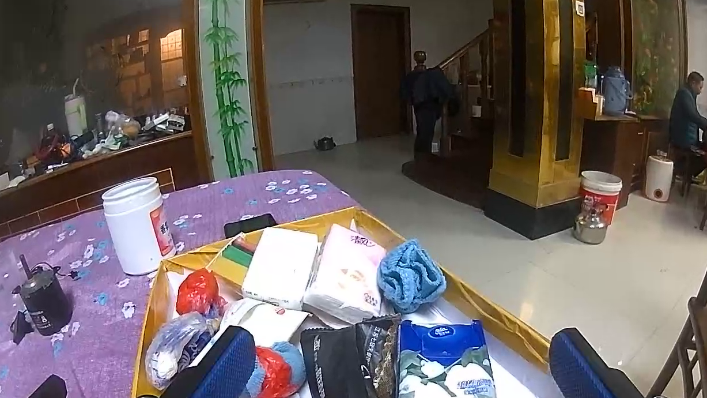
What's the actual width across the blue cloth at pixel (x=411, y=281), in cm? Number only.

4

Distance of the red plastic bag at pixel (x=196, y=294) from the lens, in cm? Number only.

27

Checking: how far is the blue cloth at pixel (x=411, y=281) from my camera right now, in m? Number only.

0.25

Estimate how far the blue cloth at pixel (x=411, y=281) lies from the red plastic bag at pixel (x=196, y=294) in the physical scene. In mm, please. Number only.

185

